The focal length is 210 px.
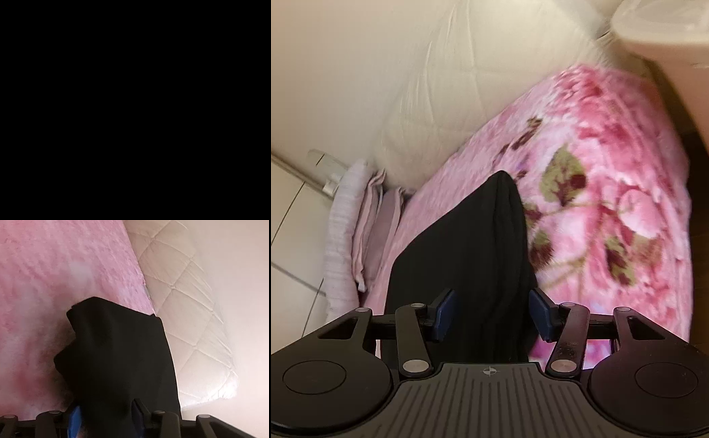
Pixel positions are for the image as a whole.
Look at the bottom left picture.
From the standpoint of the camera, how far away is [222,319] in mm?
761

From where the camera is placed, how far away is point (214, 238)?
0.917m

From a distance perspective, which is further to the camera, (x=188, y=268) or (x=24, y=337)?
(x=188, y=268)

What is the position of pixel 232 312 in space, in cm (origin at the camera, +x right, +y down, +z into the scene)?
(44.4, -8.4, 87.1)

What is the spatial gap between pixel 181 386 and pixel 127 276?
0.419 meters

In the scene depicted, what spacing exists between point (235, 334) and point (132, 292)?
58.5 cm

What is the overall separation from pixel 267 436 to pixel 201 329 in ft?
2.233

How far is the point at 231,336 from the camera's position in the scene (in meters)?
0.864

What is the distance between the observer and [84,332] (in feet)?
0.546

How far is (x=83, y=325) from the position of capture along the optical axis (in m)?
0.169

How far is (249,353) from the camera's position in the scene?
842 millimetres

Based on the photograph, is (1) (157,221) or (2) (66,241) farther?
(1) (157,221)

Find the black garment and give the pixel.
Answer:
(121,354)

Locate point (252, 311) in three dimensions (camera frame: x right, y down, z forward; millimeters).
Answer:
(545, -94, 849)

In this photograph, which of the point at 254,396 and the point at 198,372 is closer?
the point at 198,372

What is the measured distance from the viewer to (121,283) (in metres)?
0.450

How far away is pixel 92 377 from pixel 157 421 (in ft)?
0.244

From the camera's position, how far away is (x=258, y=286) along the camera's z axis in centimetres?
85.1
